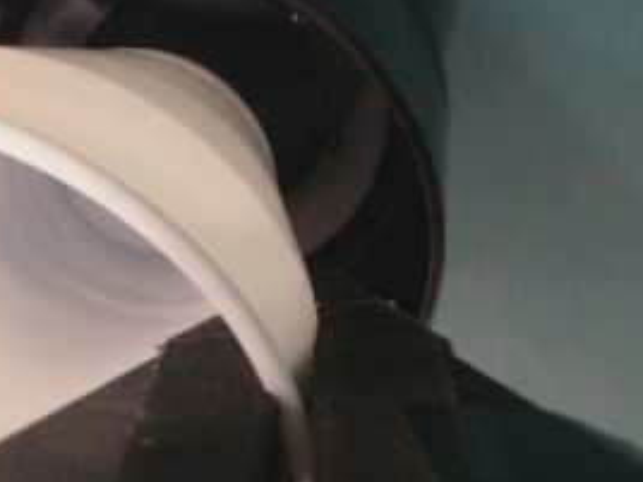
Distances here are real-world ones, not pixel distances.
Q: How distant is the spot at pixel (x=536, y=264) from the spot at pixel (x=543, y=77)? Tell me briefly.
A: Just about 0.032m.
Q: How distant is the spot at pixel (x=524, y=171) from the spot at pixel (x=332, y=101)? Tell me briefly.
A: Just about 0.035m.
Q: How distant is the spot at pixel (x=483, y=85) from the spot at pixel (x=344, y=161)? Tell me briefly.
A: Just about 0.026m.
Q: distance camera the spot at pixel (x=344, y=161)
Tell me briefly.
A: Estimated at 0.228m.
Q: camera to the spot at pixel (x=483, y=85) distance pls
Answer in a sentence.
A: Its depth is about 0.236m.
